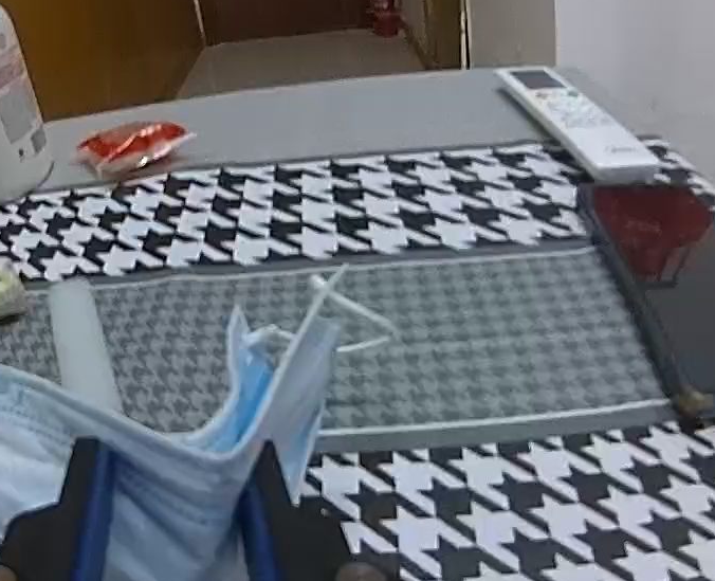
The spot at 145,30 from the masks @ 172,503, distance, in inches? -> 112.1 inches
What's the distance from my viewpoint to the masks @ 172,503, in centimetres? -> 11.1 centimetres
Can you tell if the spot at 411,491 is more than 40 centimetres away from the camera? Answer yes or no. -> no
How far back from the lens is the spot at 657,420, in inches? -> 8.9 inches
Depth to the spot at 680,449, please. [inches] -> 8.4 inches
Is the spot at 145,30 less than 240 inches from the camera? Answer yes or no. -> yes
